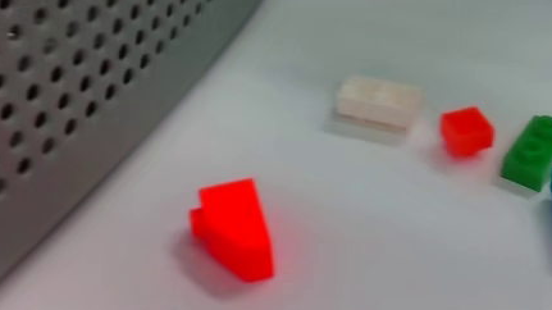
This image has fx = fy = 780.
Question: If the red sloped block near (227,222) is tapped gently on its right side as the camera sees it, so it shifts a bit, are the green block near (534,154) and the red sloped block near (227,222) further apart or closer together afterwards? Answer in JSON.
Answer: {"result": "further apart"}

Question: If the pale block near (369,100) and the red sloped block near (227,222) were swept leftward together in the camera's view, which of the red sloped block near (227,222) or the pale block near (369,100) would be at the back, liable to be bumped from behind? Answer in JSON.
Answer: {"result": "the pale block"}

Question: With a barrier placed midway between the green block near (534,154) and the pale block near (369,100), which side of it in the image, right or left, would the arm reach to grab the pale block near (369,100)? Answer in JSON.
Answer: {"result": "left"}

